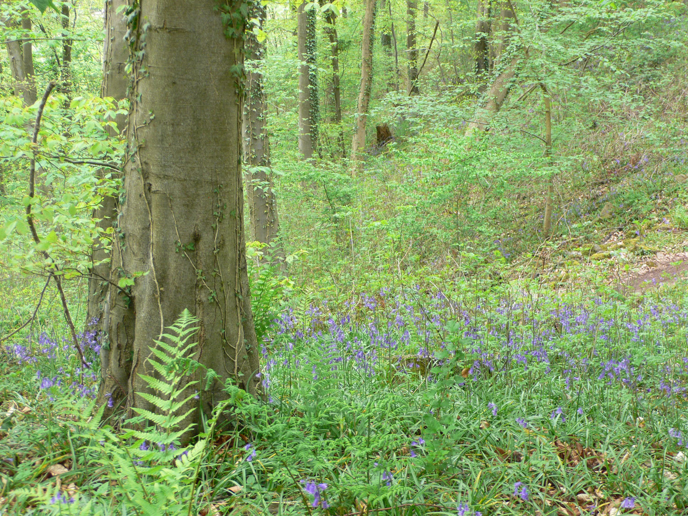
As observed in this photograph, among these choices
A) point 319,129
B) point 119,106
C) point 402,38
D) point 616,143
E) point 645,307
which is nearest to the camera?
point 119,106

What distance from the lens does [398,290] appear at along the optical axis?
4.79 meters

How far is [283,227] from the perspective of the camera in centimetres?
911

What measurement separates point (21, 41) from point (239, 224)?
10913 mm

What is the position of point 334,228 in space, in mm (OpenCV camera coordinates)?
(-200, -596, 8914)

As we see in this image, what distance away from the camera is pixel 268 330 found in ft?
12.0

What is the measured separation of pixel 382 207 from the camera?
9.42 meters

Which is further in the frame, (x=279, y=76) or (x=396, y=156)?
(x=279, y=76)

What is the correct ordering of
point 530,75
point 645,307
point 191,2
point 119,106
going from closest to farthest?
point 191,2 < point 119,106 < point 645,307 < point 530,75

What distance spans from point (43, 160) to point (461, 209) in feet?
20.3

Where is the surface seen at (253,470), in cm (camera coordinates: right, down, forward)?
(-42, 99, 204)

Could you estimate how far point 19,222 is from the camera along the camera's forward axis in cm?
188

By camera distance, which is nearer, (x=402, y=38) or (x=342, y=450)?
(x=342, y=450)

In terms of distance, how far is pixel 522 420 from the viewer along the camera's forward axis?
249cm

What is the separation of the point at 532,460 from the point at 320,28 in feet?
55.0

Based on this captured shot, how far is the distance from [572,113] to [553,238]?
12.3 ft

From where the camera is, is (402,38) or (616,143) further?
(402,38)

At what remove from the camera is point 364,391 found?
9.44 feet

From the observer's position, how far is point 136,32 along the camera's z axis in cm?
226

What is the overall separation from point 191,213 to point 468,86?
25.9 ft

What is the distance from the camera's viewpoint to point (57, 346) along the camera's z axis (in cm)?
368

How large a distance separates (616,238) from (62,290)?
8.45 m

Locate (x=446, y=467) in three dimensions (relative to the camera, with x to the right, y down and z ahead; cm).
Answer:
(49, 101, 212)
